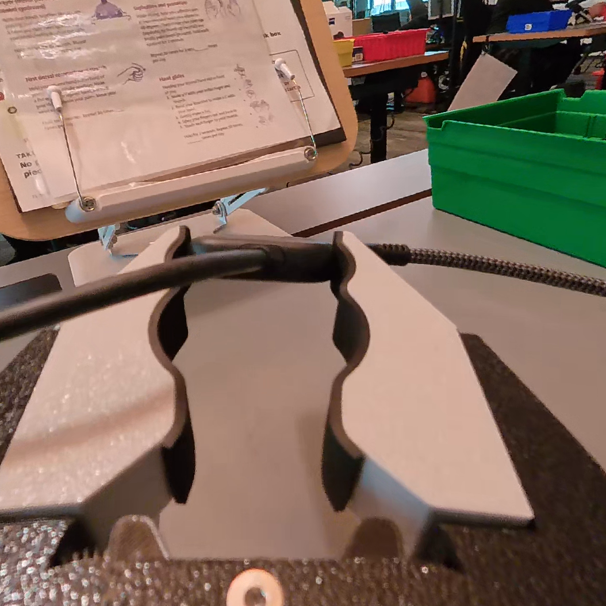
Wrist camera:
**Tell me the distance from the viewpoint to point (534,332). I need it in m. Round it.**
0.33

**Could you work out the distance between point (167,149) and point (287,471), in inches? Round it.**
10

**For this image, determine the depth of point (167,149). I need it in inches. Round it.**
14

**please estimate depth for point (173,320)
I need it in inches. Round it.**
4

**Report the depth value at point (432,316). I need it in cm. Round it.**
10

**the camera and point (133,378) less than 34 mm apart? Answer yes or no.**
no

